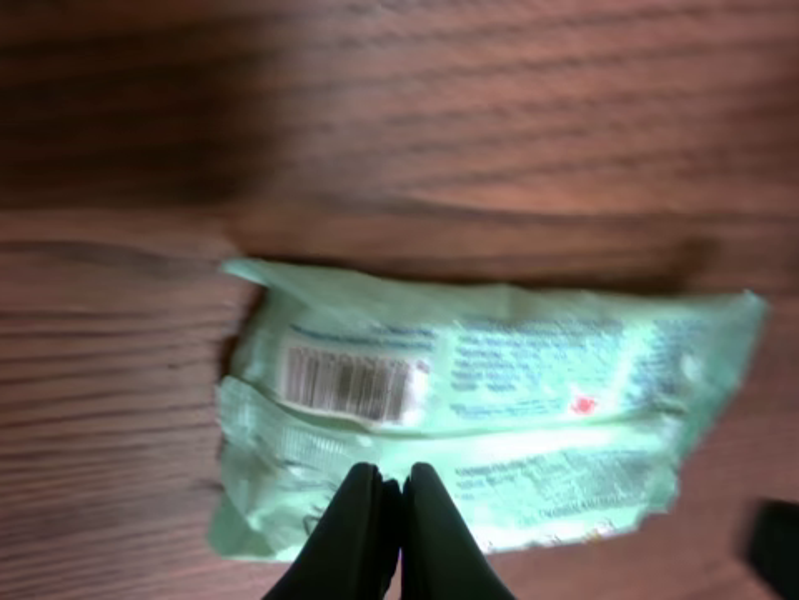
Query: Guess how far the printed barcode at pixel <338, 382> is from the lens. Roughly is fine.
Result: 11 cm
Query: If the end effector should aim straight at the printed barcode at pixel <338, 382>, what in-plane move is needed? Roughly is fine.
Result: Left by 1 cm, up by 1 cm
